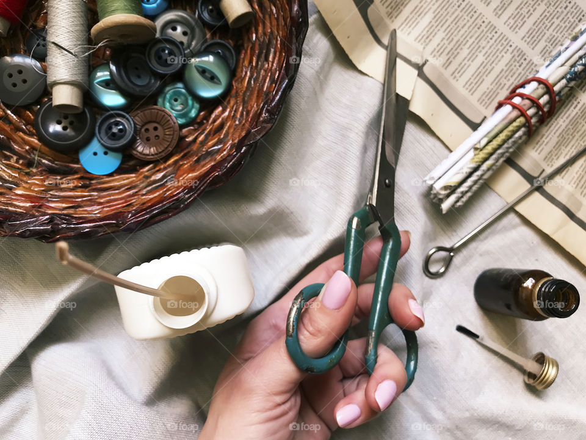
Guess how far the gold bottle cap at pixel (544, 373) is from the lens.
~43.8 centimeters.
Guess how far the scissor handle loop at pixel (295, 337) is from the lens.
~37.0 centimeters.
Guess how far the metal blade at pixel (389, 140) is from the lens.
~41.2 centimeters.
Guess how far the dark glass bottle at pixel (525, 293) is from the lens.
~42.6 centimeters.
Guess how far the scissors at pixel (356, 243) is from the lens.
~39.5 centimeters.
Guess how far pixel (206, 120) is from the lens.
~42.6 centimeters.
